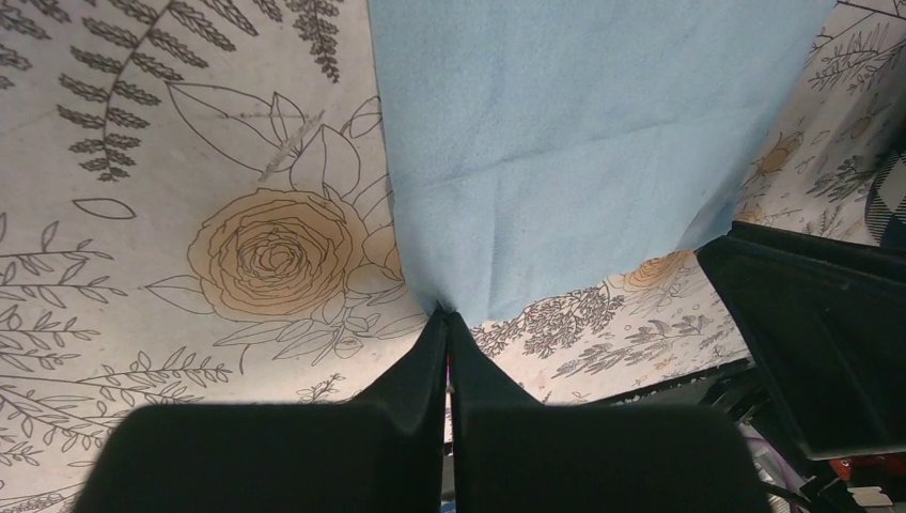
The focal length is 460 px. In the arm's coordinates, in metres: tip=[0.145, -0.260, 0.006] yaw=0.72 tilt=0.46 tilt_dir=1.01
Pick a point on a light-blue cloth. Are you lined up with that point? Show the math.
Light-blue cloth: at (580, 111)
Spot straight below the gripper: (445, 314)
Error right in the picture ≈ 0.039 m
Error up in the picture ≈ 0.063 m
Picture right, in the arm's axes = (cos(yaw), sin(yaw)) = (cos(0.72), sin(0.72)) = (0.752, 0.659)
Picture up, in the arm's axes = (-sin(yaw), cos(yaw)) = (-0.659, 0.752)
Move = error right × picture right + error up × picture up = 0.039 × (0.752, 0.659) + 0.063 × (-0.659, 0.752) = (-0.012, 0.073) m
Goal = tip + move = (0.145, -0.260) + (-0.012, 0.073) = (0.133, -0.187) m
Distance to move = √((-0.012)² + 0.073²) = 0.074 m
Lined up (within 0.02 m)? 0.074 ≥ 0.02, so no
